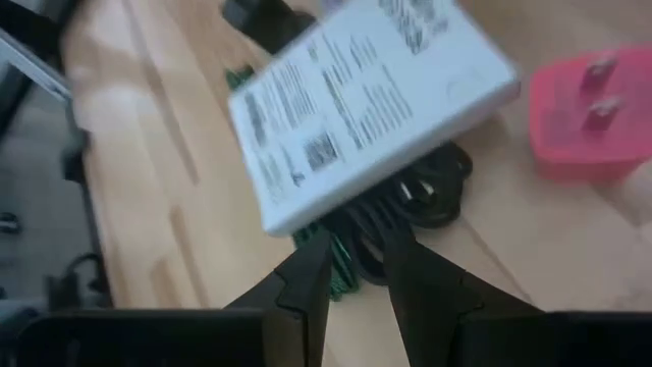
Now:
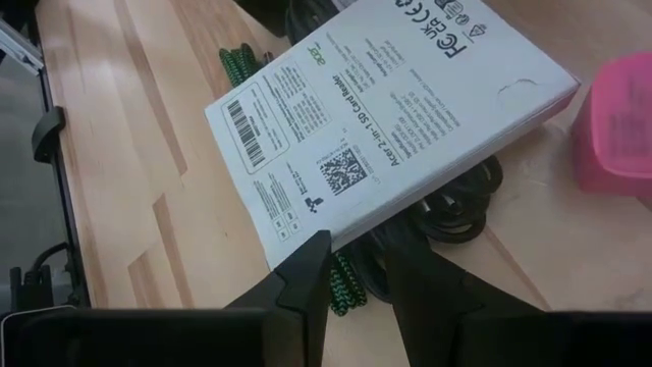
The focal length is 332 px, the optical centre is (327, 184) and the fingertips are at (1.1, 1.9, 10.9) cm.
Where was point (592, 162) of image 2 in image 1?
[535, 151]
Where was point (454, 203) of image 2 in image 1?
[434, 193]
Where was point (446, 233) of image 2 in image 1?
[427, 220]
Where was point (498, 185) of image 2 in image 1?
[468, 174]
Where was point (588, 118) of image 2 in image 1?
[529, 114]
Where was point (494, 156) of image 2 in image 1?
[457, 146]
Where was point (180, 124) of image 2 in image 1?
[193, 140]
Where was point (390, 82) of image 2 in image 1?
[364, 76]
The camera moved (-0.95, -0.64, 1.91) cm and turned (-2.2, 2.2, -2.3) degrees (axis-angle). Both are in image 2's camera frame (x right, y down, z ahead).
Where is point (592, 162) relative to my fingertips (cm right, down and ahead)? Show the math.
Match in image 1: (535, 151)
Lens distortion: small
Without the rotation = (535, 151) rotated by (2.2, -2.2, 2.3) degrees = (520, 147)
Parallax in x = 520 - 592 = -72 px
Pixels from centre = 520 - 327 = 193 px
Depth = (focal length * move right - pixels from centre * move ahead) / parallax = (332 * (-0.95) - 193 * 1.91) / (-72) = (-315.4 - 368.63) / (-72) = -684.03 / (-72) = 9.5 cm
Right of the camera = (x - centre x) * depth / focal length = (592 - 327) * 9.5 / 332 = 7.6 cm
Down from the camera = (y - centre y) * depth / focal length = (162 - 184) * 9.5 / 332 = -0.6 cm
From the fingertips = (right, down, depth) - fingertips = (7.6, -0.6, 9.5) - (1.1, 1.9, 10.9) = (6.5, -2.5, -1.4) cm
If I closed now, would that point be between the fingertips? no
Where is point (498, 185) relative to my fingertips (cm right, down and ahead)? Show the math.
Match in image 1: (468, 174)
Lens distortion: small
Without the rotation = (468, 174) rotated by (2.2, -2.2, 2.3) degrees = (454, 167)
Parallax in x = 454 - 498 = -44 px
Pixels from centre = 454 - 327 = 127 px
Depth = (focal length * move right - pixels from centre * move ahead) / parallax = (332 * (-0.95) - 127 * 1.91) / (-44) = (-315.4 - 242.57) / (-44) = -557.97 / (-44) = 12.7 cm
Right of the camera = (x - centre x) * depth / focal length = (498 - 327) * 12.7 / 332 = 6.5 cm
Down from the camera = (y - centre y) * depth / focal length = (185 - 184) * 12.7 / 332 = 0.0 cm
From the fingertips = (right, down, depth) - fingertips = (6.5, 0.0, 12.7) - (1.1, 1.9, 10.9) = (5.4, -1.9, 1.8) cm
If I closed now, would that point be between the fingertips? no
